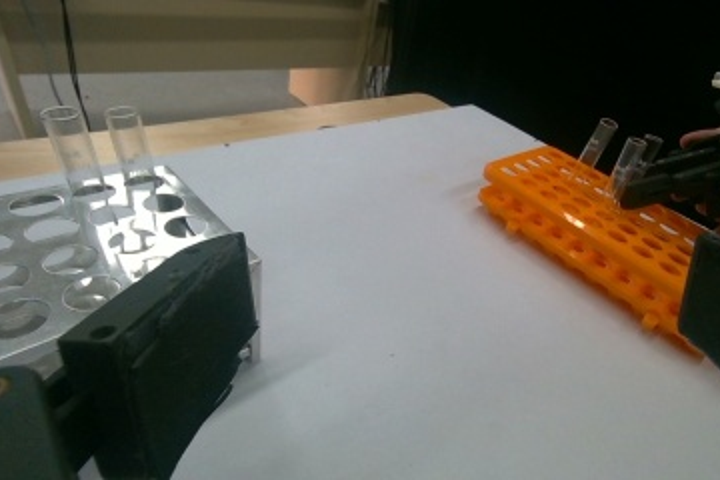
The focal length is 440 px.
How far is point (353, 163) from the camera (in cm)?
45.5
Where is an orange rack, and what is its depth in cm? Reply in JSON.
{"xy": [627, 247], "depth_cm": 34.2}
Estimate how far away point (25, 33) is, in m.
1.150
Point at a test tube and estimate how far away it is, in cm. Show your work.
Location: (65, 125)
Endpoints: (57, 106), (92, 193)
Span in the image = √((92 - 57)² + (193 - 106)²) = 94 px
True span ≈ 4.3 cm
Distance from the camera = focal length · true span / span in the image = 440 · 4.3 / 94 = 20.1 cm
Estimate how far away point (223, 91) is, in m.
2.201
